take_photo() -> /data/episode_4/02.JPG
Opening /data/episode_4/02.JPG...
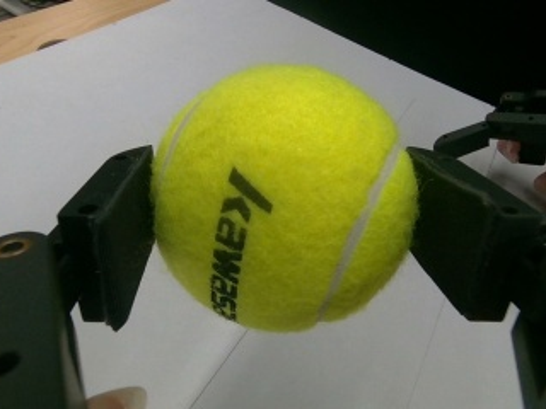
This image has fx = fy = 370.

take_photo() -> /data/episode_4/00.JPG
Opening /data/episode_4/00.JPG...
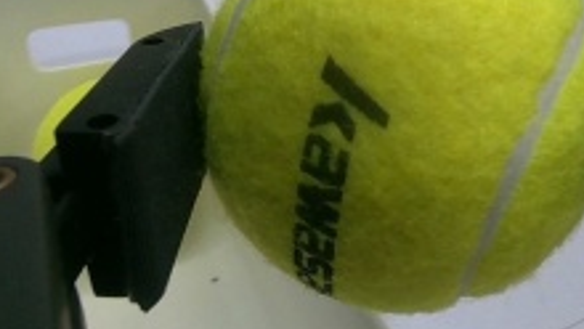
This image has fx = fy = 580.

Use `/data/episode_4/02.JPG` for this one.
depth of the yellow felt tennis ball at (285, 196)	77 millimetres
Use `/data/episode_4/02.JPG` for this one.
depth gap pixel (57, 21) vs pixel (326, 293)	315 millimetres
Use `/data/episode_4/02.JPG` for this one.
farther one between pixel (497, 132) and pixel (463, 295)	Pixel (497, 132)
